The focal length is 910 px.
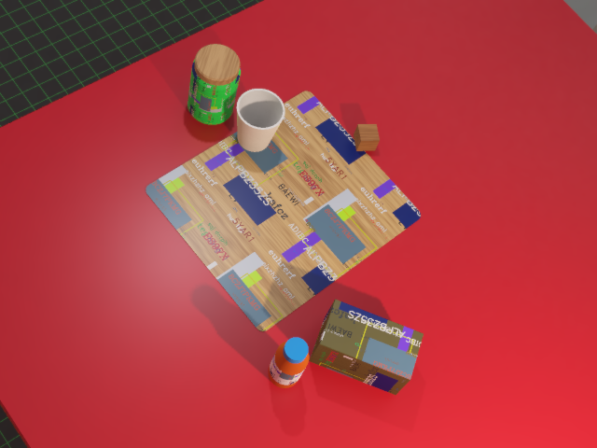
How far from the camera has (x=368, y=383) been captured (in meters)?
1.219

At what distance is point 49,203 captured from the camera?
126.1 centimetres

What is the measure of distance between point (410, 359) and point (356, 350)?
7.2 centimetres

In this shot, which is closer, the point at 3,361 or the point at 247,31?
the point at 3,361

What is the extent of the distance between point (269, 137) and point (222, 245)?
6.84 inches

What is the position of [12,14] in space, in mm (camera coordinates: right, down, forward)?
(-716, -524, 2278)

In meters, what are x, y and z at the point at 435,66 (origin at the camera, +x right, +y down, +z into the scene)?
(0.224, -0.258, 1.492)

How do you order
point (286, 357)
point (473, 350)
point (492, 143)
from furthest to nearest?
1. point (492, 143)
2. point (473, 350)
3. point (286, 357)

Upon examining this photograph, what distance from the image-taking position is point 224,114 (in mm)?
1344

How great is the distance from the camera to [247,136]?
1.313 metres

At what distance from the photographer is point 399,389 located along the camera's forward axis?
120.3 centimetres

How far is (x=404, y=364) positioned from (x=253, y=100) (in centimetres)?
44.2

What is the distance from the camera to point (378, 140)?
1.369 m

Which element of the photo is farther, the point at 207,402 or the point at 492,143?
the point at 492,143

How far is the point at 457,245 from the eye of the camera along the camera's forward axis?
53.05 inches

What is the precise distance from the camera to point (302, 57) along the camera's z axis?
1.452 metres

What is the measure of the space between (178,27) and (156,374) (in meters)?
1.371
